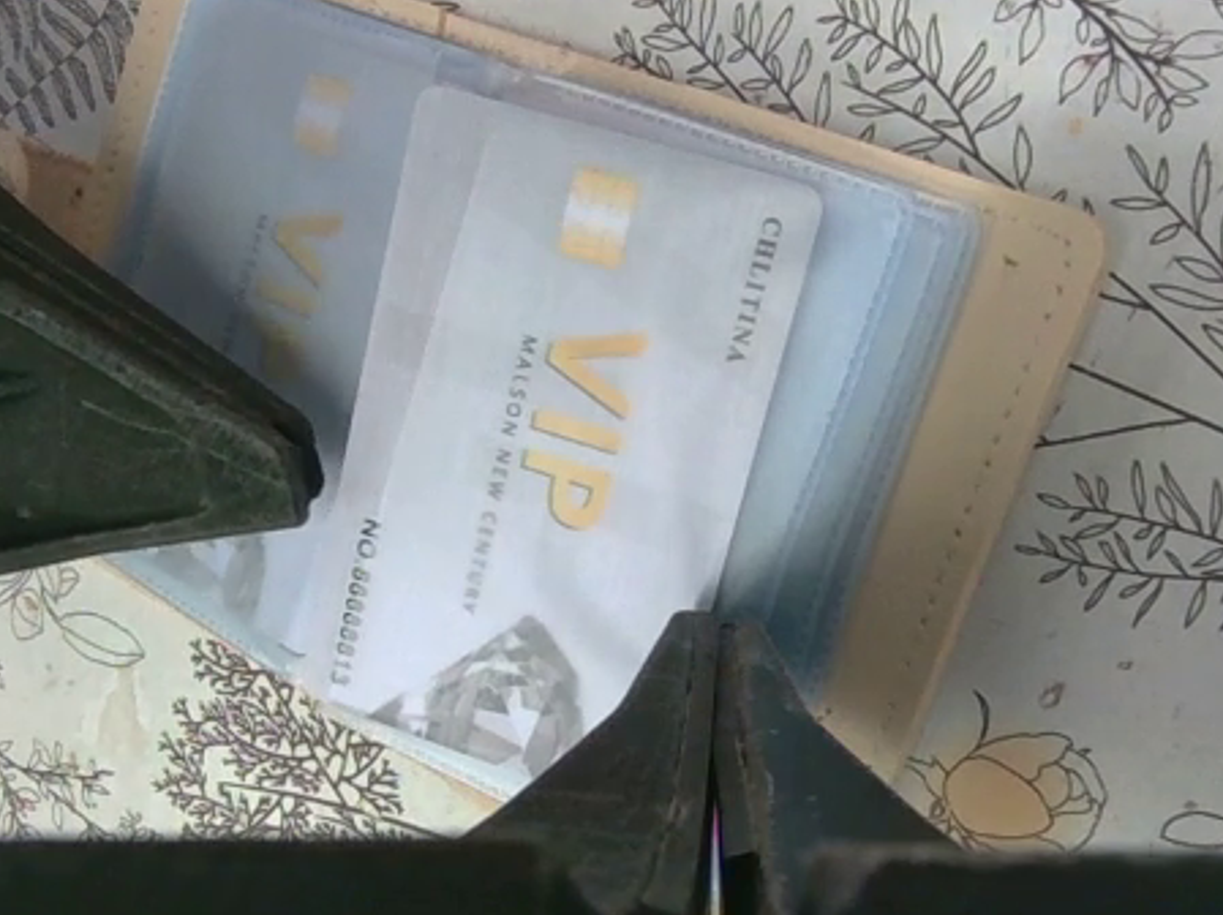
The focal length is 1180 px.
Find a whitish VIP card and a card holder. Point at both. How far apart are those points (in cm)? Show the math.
Whitish VIP card: pixel (548, 521), depth ≈ 15.7 cm
Card holder: pixel (284, 58), depth ≈ 17.7 cm
Difference across the image ≈ 8.2 cm
Depth difference = 17.7 - 15.7 = 2.0 cm
Total distance = √(difference across the image² + depth difference²) = √(8.2² + 2.0²) = 8.4 cm
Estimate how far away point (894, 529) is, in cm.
14.4
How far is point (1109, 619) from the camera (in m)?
0.140
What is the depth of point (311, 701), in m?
0.187
